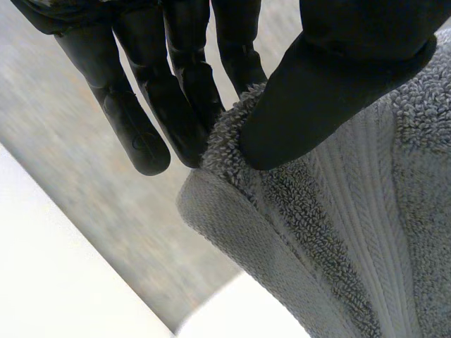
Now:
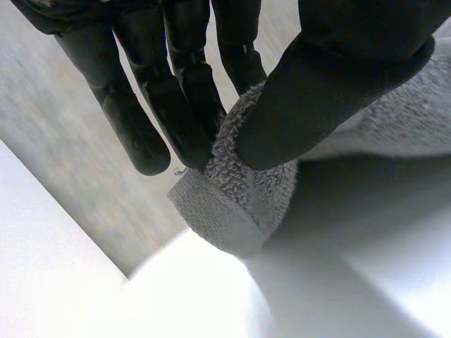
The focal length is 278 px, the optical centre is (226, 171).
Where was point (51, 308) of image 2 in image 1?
out of view
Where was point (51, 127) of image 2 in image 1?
[111, 211]
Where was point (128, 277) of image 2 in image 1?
[174, 332]
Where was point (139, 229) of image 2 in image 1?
[182, 291]
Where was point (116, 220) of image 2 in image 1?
[163, 284]
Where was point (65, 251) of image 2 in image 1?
[131, 318]
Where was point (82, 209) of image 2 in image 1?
[135, 276]
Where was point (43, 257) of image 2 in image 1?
[120, 328]
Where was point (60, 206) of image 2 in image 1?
[118, 276]
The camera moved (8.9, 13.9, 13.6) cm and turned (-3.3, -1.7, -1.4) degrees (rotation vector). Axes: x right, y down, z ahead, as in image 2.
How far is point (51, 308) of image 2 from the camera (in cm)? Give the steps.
In image 1: out of view, so can't triangulate
Depth ≈ 38.0 cm
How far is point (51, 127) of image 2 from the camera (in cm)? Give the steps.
In image 1: (111, 211)
Lens distortion: small
With the camera's turn undone = (111, 211) rotated by (3.3, 1.7, 1.4) degrees = (121, 192)
Shift in x = 121 − 51 = 70 px
Pixels from centre = 121 − 226 = -105 px
Depth = (focal length × move right − pixels from centre × move ahead) ÷ shift = (278 × 8.9 − (-105) × 13.6) ÷ 70 = (2474.2 − (-1428)) ÷ 70 = 3902.2 ÷ 70 = 55.7 cm
